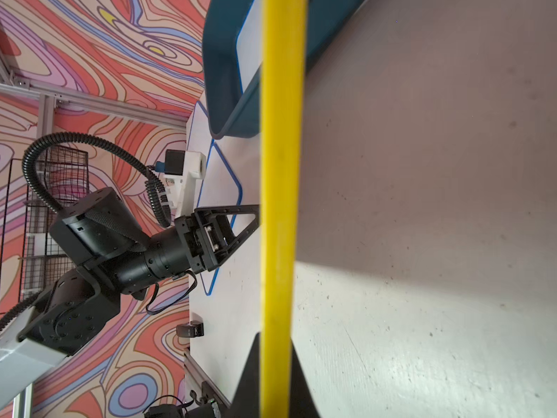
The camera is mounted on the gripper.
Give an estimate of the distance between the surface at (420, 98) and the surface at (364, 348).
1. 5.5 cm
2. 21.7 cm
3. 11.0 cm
2.
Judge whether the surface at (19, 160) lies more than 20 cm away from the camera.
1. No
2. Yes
2.
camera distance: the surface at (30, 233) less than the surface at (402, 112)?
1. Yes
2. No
2.
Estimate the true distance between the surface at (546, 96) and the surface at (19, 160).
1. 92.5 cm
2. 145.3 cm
1.
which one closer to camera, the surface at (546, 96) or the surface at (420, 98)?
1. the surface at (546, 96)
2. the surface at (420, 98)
1.
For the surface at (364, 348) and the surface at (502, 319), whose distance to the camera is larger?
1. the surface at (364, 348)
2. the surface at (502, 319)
1.
